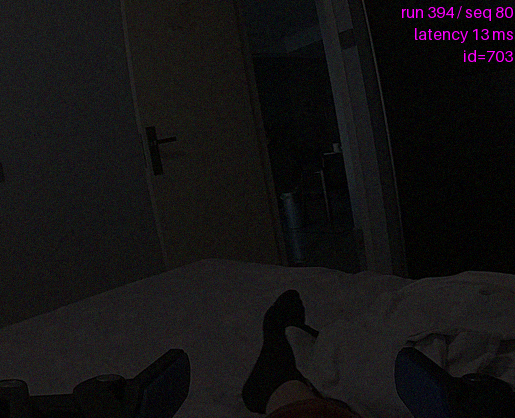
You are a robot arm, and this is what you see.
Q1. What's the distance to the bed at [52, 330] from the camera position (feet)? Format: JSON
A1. {"value_ft": 3.6}

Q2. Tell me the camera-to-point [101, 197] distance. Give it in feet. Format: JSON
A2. {"value_ft": 7.0}

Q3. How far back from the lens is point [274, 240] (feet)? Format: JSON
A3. {"value_ft": 8.8}

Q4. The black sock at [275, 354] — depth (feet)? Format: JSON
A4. {"value_ft": 2.1}

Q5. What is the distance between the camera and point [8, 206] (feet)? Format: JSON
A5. {"value_ft": 6.2}

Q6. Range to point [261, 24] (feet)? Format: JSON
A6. {"value_ft": 13.3}

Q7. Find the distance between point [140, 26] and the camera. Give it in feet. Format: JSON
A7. {"value_ft": 7.3}

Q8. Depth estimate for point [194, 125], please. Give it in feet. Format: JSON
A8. {"value_ft": 7.9}

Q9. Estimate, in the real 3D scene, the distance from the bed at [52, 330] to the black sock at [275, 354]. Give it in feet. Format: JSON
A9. {"value_ft": 2.5}

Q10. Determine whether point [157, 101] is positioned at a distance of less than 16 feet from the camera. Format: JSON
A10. {"value": true}

